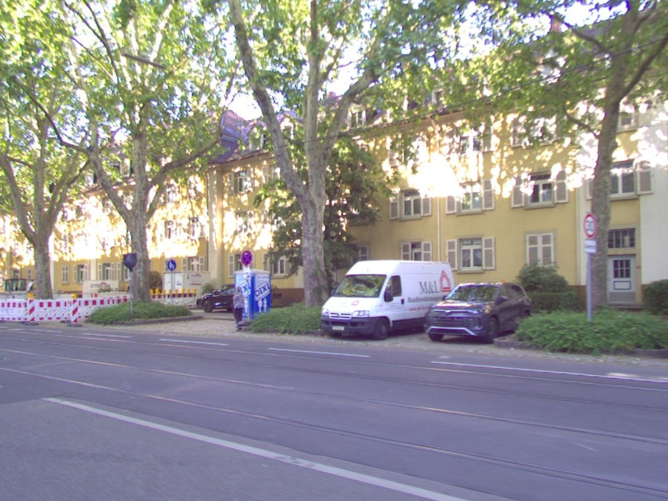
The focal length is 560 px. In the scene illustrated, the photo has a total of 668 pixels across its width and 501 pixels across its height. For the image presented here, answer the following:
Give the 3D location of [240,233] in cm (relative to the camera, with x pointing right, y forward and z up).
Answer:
(-669, 3970, 117)

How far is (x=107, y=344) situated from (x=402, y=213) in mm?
19152

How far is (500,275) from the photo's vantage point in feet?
90.5

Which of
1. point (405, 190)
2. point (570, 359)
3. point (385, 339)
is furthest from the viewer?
point (405, 190)

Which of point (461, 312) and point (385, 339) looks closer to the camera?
point (461, 312)

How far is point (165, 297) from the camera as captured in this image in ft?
112

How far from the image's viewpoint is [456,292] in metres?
16.5

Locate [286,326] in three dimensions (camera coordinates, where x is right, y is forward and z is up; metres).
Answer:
(-1.58, 18.32, -2.45)

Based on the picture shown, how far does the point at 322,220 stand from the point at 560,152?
42.5 ft

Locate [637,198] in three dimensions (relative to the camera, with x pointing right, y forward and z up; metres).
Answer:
(12.93, 23.98, 2.13)

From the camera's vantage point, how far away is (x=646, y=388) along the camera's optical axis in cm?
821

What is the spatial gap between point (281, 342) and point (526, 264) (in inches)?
582

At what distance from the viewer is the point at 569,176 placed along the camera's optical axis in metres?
25.9

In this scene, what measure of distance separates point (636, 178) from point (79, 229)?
4623 centimetres

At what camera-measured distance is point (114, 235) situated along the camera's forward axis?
4821 cm

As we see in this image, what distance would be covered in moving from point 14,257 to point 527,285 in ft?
186

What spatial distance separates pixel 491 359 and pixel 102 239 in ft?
146

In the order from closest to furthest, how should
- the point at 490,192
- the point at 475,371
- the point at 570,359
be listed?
the point at 475,371 → the point at 570,359 → the point at 490,192

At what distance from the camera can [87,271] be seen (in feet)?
166

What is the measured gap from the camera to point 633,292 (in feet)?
79.1

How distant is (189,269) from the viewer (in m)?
41.9

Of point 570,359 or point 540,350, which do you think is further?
point 540,350

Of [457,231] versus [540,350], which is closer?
[540,350]
